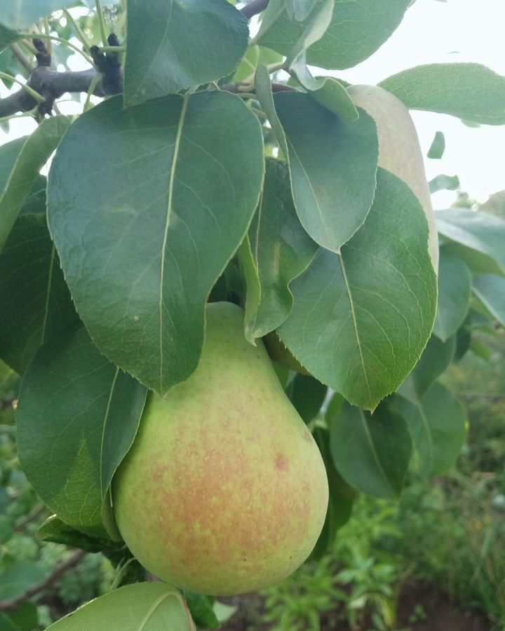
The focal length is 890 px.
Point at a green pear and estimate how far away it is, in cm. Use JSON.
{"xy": [222, 472], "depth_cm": 29.0}
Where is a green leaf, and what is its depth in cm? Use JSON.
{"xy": [172, 215], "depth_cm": 27.4}
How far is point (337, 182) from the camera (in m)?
0.298
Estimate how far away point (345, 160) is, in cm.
30.1
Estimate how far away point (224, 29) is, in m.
0.288
